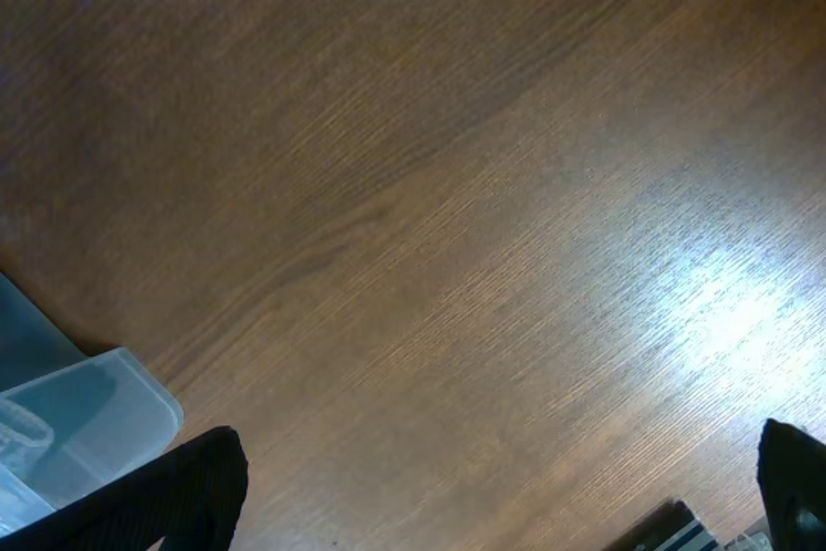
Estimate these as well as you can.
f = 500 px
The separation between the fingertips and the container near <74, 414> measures 12.4 inches.
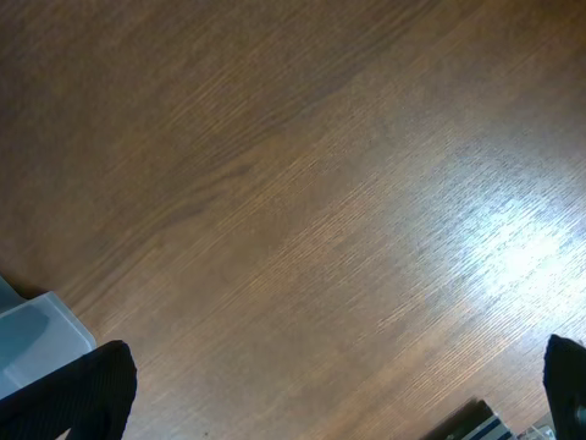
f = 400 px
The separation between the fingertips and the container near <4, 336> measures 12.1 inches.
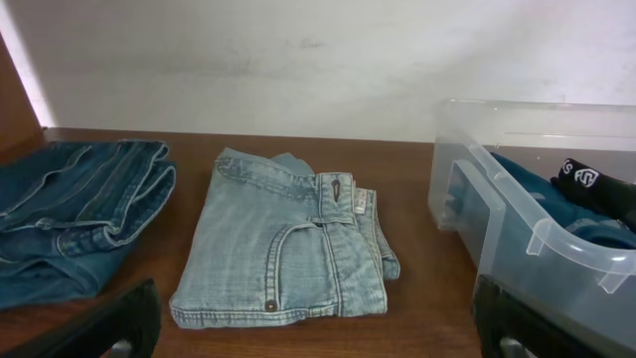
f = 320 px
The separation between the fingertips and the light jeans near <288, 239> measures 8.5 inches.
